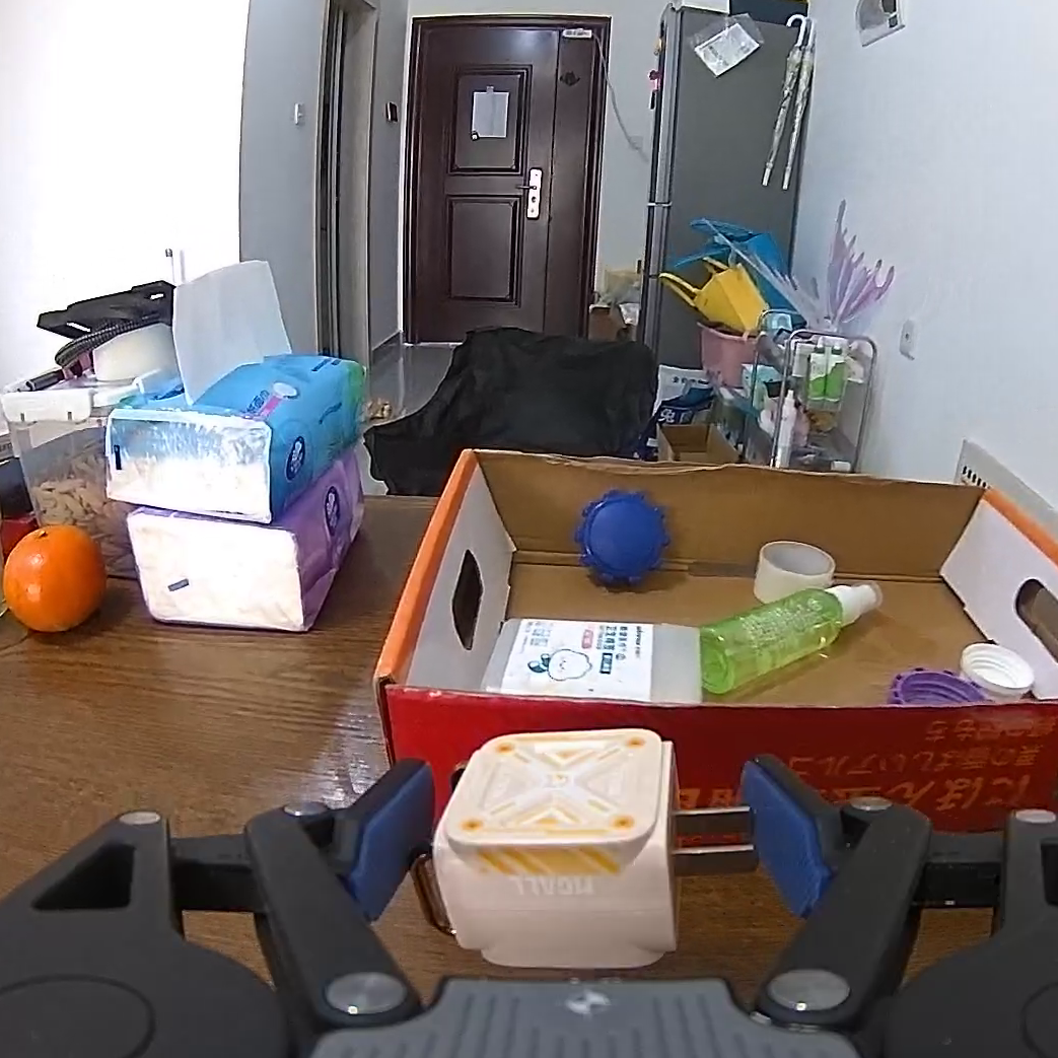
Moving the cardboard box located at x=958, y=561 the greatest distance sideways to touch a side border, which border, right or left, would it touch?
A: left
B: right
A: left
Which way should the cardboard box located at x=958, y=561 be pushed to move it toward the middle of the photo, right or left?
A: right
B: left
B: left
